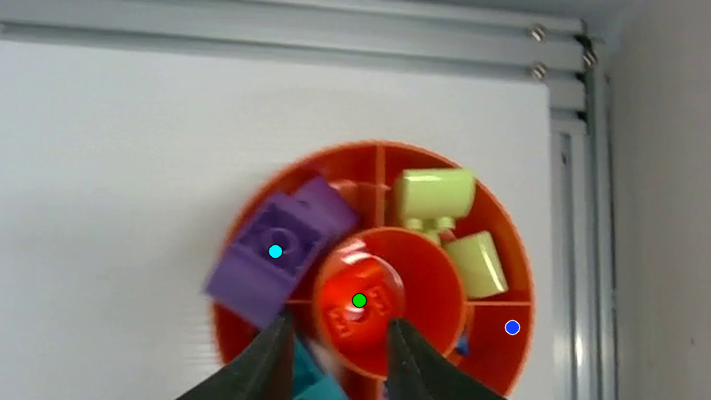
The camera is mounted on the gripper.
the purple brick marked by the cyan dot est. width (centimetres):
3
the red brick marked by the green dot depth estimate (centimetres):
28
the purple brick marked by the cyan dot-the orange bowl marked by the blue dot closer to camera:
purple brick
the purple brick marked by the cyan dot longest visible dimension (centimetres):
6
